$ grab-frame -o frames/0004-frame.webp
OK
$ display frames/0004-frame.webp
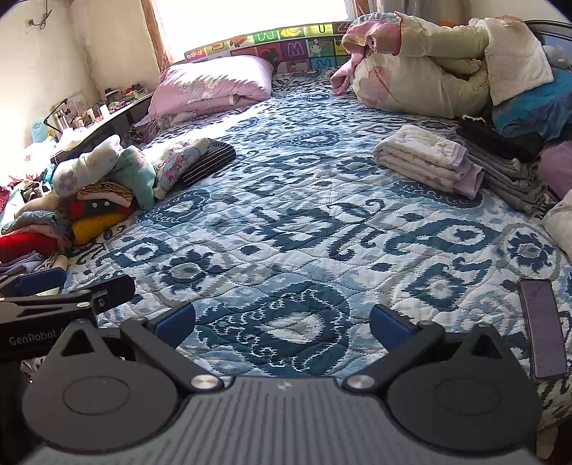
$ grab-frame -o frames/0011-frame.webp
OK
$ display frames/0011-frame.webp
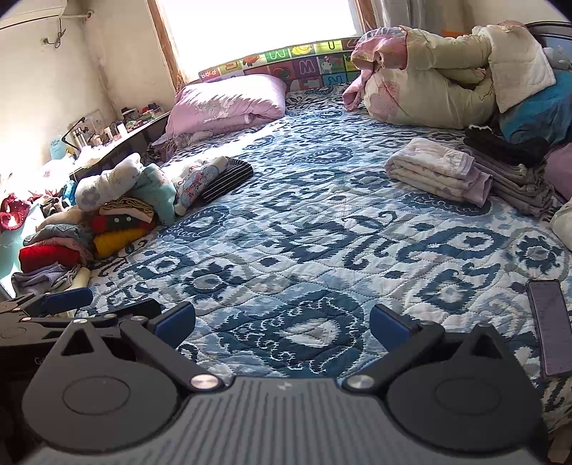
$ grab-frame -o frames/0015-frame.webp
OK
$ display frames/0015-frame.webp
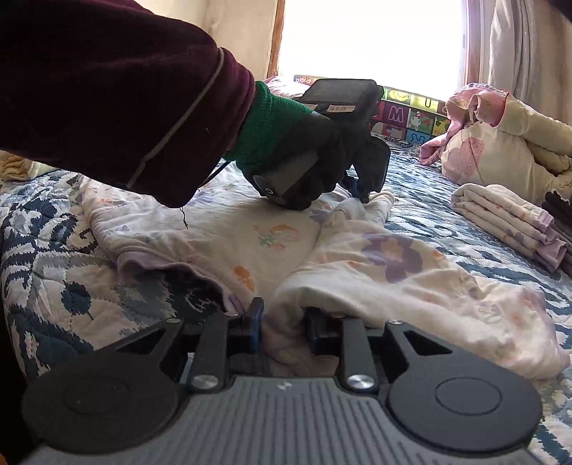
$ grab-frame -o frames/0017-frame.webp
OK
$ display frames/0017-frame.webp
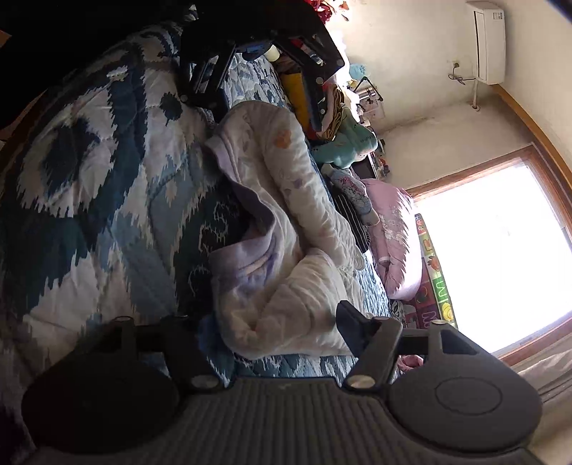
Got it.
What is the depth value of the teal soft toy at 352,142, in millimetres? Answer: 624 mm.
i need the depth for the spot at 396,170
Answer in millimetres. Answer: 2075 mm.
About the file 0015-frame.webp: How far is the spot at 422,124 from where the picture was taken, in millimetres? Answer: 1437 mm.
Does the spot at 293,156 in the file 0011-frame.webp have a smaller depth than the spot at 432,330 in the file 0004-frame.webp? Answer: Nope.
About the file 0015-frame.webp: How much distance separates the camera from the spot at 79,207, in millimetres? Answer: 254 mm.
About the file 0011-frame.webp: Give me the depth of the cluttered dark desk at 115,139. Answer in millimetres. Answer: 1440 mm.
